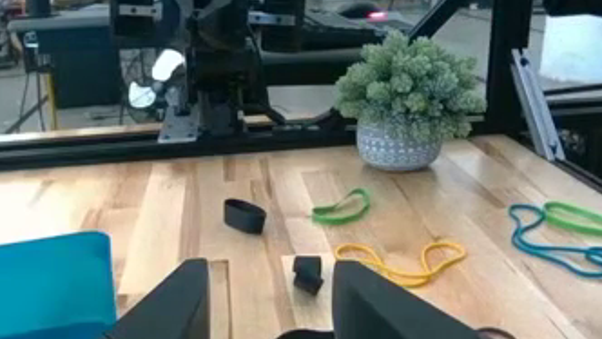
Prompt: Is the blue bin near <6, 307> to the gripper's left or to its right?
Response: left

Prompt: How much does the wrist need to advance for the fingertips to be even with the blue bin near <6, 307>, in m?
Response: 0.208

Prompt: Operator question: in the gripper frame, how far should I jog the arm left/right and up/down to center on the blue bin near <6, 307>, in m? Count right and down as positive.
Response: (-0.139, 0.134)

